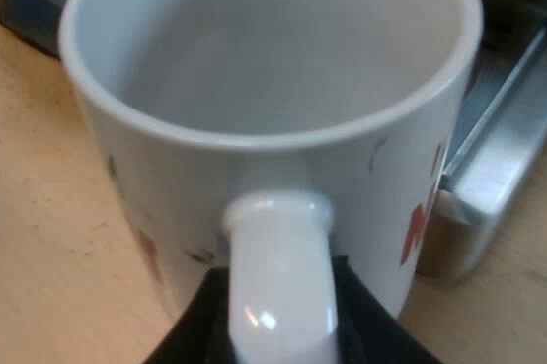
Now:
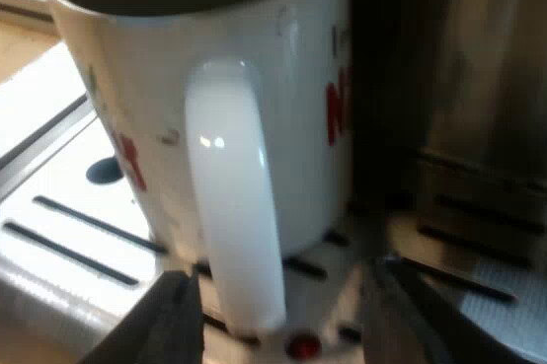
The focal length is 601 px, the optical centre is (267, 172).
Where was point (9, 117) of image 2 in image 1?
out of view
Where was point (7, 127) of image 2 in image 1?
out of view
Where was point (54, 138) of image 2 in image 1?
out of view
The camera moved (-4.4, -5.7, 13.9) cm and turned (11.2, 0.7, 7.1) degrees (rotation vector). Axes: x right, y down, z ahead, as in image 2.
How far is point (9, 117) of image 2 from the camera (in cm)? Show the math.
Match in image 1: out of view, so can't triangulate
Depth by eye ≈ 29.7 cm
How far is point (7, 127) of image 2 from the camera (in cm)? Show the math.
Match in image 1: out of view, so can't triangulate
Depth by eye ≈ 29.1 cm
